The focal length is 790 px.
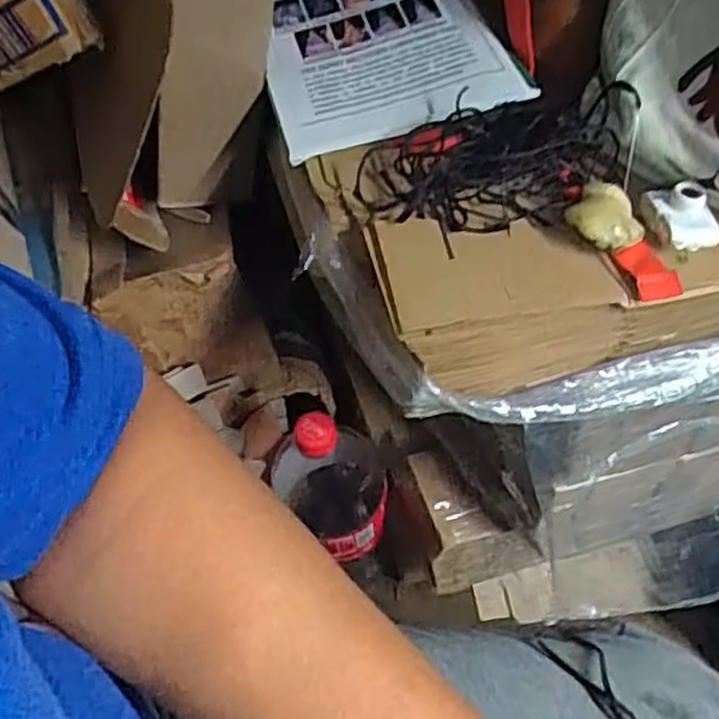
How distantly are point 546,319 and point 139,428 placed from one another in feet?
0.81

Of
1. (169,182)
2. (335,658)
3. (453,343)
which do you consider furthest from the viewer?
(169,182)

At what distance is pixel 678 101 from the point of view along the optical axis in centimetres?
44.2

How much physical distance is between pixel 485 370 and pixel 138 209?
0.31m

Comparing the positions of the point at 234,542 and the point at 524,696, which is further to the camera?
the point at 524,696

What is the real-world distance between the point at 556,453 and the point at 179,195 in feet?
1.06

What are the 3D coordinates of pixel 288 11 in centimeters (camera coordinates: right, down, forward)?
(-5.1, -25.0, 56.0)

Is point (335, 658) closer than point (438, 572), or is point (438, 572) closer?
point (335, 658)

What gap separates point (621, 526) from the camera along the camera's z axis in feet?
1.99

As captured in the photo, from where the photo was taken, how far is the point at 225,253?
22.11 inches

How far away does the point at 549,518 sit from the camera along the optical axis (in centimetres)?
55.4

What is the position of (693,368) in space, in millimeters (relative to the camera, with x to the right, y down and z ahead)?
(187, 5, 447)

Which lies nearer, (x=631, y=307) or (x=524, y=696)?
(x=524, y=696)

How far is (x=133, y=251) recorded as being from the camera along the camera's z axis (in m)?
0.57

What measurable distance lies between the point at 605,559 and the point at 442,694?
61.7cm

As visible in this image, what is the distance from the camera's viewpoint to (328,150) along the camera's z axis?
49.4cm

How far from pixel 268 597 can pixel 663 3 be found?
1.279 ft

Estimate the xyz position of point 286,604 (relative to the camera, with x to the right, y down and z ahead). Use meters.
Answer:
(-0.022, 0.074, 0.239)

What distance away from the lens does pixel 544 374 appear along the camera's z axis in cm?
44.7

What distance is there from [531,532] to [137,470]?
15.22 inches

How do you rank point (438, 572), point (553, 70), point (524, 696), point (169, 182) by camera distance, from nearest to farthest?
point (524, 696) → point (553, 70) → point (169, 182) → point (438, 572)

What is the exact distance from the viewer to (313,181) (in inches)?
18.98

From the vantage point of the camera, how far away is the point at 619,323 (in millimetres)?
439
